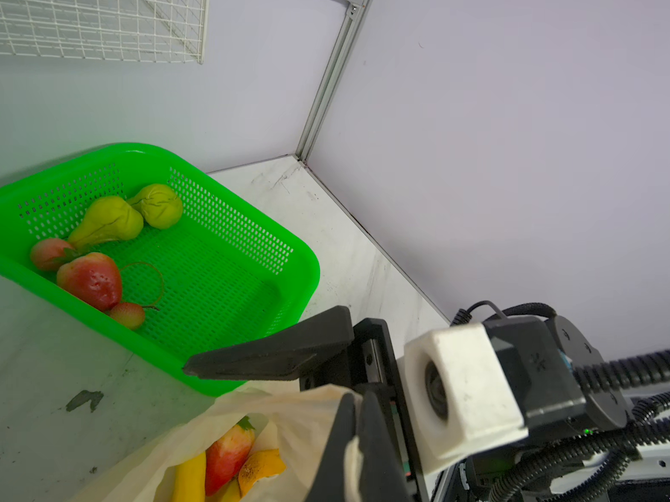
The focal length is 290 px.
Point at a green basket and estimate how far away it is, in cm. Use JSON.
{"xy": [241, 271], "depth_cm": 53.1}
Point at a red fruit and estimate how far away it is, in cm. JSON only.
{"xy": [90, 274], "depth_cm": 37.0}
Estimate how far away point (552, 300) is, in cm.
63.3
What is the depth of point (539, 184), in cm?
57.0
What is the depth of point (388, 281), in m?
0.71
